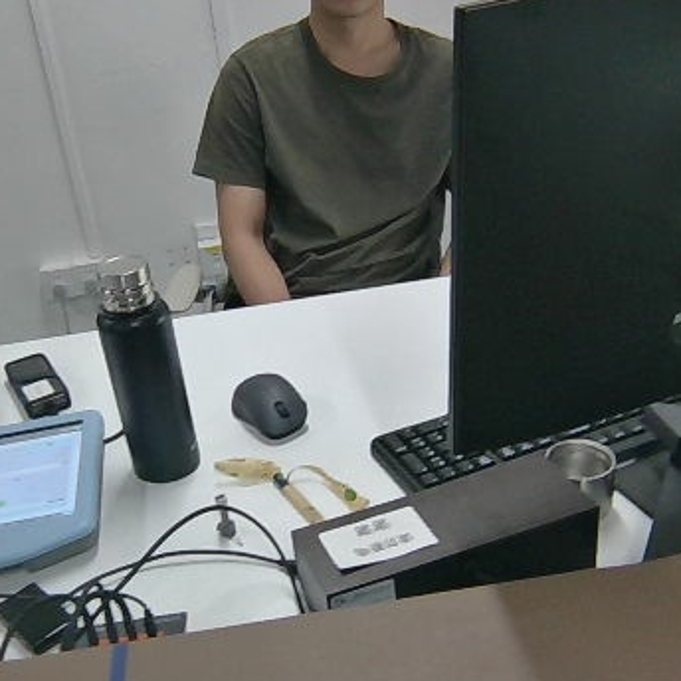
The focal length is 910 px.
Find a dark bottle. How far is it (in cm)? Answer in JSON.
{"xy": [135, 323], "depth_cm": 83.8}
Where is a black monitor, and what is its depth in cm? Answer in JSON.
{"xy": [650, 117], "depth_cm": 56.9}
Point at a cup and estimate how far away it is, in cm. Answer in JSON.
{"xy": [584, 462], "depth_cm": 79.8}
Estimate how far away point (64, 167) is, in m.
2.356
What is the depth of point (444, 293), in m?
1.200
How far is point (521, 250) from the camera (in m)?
0.590
